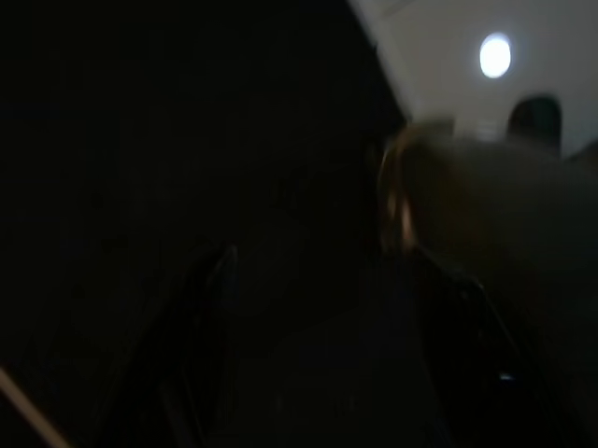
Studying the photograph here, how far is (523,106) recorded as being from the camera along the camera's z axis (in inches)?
18.69

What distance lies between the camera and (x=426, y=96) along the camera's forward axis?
1.414 feet

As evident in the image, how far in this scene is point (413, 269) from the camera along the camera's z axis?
98 millimetres

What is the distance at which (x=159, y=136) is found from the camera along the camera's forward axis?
40.5 cm

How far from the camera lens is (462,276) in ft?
0.266

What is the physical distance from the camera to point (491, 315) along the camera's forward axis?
0.070m
